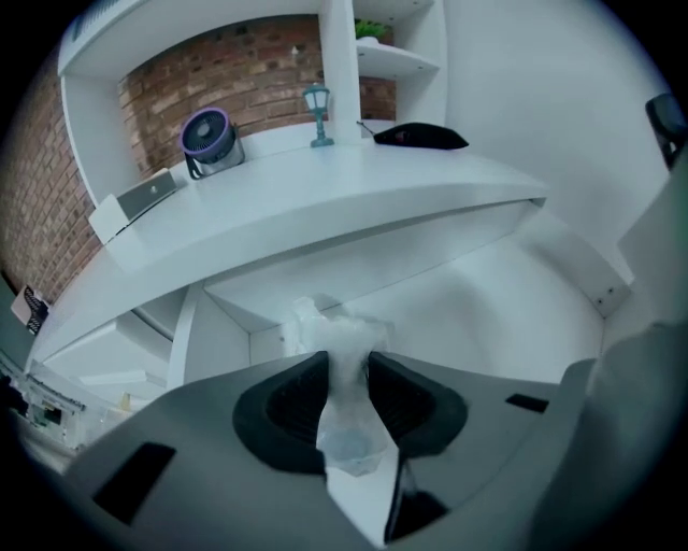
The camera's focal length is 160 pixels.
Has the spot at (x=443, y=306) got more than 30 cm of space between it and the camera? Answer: No
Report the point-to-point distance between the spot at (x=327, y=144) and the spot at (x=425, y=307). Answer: 48.8 cm
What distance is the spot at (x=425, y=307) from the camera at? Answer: 16.4 cm
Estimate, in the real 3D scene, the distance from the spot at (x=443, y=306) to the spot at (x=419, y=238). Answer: 8.0 cm
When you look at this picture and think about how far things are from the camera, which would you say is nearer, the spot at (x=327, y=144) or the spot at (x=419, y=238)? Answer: The spot at (x=419, y=238)
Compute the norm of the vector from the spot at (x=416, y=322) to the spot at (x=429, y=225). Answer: 9.7 cm
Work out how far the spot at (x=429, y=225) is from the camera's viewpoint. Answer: 14.4 cm
